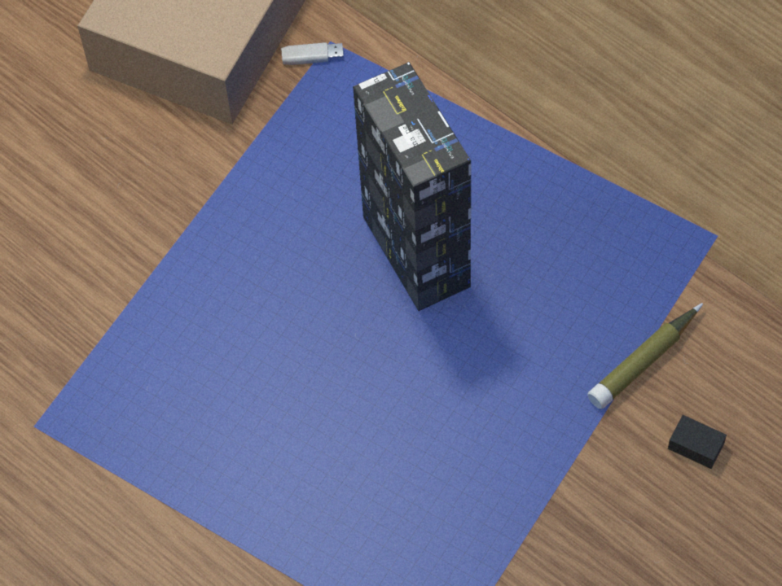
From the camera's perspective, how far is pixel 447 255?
155.7 cm

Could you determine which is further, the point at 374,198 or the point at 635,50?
the point at 635,50

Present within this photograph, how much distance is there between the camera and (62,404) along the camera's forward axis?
1.579 m

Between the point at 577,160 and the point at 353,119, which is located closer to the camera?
the point at 353,119

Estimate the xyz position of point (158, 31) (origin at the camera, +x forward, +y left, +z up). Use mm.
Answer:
(1662, 177, 199)

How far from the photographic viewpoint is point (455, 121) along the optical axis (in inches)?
66.41

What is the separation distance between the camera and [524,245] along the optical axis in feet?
5.355

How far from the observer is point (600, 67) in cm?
245.7

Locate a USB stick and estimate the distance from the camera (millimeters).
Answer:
(311, 53), 1710 millimeters

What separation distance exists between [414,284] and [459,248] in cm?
4.7

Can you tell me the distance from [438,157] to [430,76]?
0.259 m

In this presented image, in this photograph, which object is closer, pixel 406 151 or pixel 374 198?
pixel 406 151

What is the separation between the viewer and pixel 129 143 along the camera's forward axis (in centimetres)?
168.7

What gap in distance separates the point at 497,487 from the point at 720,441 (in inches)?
6.30

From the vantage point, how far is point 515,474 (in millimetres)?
1542

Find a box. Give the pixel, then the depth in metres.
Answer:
(414, 185), 1.453 metres

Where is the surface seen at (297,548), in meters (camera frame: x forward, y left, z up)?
(1.520, 0.065, -0.178)

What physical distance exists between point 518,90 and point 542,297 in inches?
34.11

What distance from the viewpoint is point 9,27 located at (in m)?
1.743
